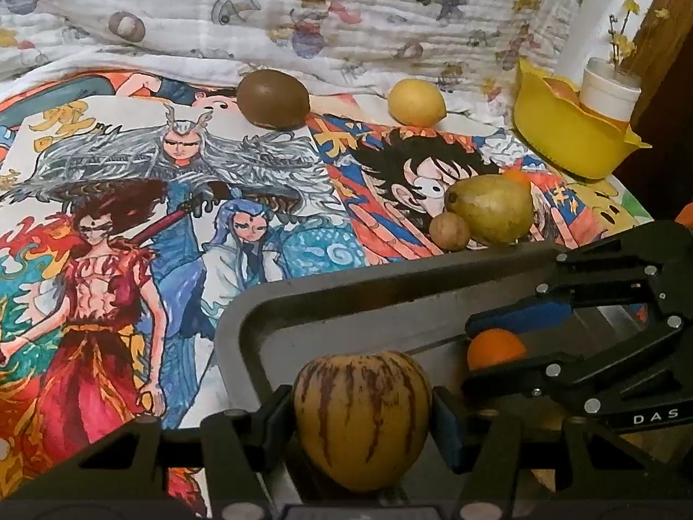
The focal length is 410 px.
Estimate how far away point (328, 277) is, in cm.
21.6
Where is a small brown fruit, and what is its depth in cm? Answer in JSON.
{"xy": [448, 230], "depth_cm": 27.6}
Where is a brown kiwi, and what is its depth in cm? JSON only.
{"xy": [273, 98], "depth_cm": 29.9}
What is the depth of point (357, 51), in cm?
38.7
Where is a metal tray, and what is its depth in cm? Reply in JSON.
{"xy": [248, 316], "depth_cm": 18.6}
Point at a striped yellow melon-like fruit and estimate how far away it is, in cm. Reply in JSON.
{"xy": [361, 419], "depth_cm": 12.3}
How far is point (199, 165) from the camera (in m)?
0.27
